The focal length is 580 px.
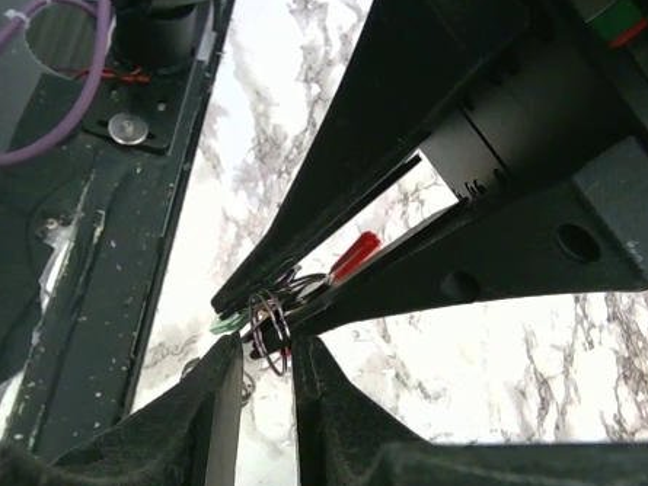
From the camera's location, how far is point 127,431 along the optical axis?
0.266 ft

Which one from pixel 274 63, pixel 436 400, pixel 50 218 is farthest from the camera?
pixel 274 63

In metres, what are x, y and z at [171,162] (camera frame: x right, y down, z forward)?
(-0.121, -0.064, 0.452)

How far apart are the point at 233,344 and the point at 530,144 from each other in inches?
3.01

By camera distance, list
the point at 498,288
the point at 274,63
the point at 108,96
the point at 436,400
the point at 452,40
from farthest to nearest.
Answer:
the point at 274,63
the point at 108,96
the point at 436,400
the point at 498,288
the point at 452,40

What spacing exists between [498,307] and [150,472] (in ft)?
1.477

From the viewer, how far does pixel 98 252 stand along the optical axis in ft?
1.313

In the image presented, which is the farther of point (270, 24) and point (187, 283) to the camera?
point (270, 24)

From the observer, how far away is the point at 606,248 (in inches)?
3.39

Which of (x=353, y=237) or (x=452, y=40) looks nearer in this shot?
(x=452, y=40)

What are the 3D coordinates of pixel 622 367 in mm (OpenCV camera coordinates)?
(251, 105, 487)

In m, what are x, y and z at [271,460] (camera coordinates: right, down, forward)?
(-0.035, 0.143, 0.368)

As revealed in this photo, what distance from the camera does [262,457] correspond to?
0.367 metres

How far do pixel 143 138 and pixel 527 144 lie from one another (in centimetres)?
38.4

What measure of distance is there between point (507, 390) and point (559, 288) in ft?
1.227

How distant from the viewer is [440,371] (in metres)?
0.435

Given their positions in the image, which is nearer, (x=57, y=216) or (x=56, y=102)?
(x=57, y=216)

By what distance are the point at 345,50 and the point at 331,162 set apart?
47.5 centimetres

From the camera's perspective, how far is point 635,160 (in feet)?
0.274

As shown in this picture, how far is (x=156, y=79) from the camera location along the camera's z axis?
0.478 metres

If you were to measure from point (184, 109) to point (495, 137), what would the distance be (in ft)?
1.293

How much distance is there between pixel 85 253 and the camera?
396 millimetres

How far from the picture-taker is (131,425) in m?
0.084
